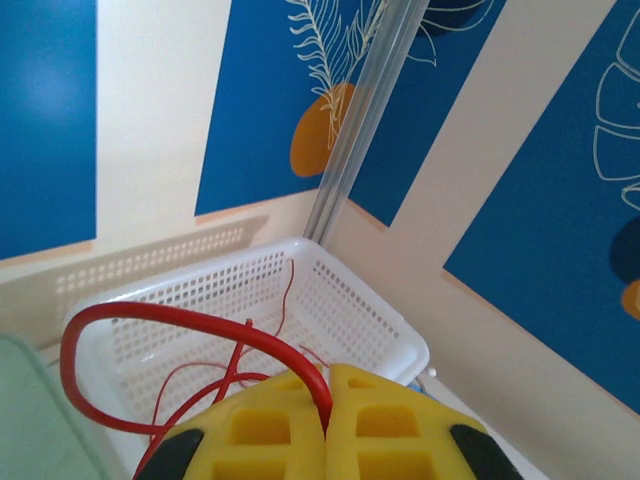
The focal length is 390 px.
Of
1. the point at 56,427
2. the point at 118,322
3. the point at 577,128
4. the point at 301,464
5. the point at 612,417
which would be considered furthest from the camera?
the point at 612,417

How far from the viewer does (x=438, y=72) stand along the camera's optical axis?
1.825ft

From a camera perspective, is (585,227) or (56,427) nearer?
(56,427)

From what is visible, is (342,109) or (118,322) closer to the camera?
(118,322)

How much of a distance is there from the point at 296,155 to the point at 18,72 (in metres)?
0.36

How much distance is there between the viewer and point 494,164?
53.9 cm

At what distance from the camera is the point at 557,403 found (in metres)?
0.56

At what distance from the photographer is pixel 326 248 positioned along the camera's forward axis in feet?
2.53

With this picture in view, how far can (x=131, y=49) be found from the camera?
344 mm

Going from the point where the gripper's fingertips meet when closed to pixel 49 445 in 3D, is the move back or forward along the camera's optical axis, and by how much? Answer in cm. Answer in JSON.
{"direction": "forward", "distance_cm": 20.5}

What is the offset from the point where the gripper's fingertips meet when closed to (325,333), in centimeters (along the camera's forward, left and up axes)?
(48.2, -0.6, -10.2)

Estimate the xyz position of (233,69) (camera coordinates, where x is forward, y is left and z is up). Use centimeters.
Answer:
(43.1, 9.6, 18.7)

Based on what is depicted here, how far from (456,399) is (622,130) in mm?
412

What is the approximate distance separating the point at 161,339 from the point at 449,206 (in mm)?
442

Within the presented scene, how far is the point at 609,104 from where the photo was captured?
1.458ft

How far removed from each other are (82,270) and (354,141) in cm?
43.2

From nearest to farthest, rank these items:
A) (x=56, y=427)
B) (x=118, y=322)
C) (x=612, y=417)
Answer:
(x=56, y=427) → (x=118, y=322) → (x=612, y=417)

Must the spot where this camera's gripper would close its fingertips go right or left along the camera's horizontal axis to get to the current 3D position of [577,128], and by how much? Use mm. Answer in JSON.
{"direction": "right", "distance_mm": 308}

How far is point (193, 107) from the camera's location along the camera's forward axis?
16.69 inches

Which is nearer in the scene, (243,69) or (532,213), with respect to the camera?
(243,69)

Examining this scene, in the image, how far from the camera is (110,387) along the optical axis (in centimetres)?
34.4

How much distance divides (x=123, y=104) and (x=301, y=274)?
0.33 m

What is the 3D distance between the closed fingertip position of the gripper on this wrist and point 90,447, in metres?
0.30

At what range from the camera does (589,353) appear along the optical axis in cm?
51.5

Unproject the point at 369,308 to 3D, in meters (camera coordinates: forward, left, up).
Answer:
(0.533, -0.066, -0.093)

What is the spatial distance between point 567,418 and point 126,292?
606mm

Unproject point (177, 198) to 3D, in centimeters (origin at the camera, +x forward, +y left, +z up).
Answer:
(48.4, 17.7, 5.1)
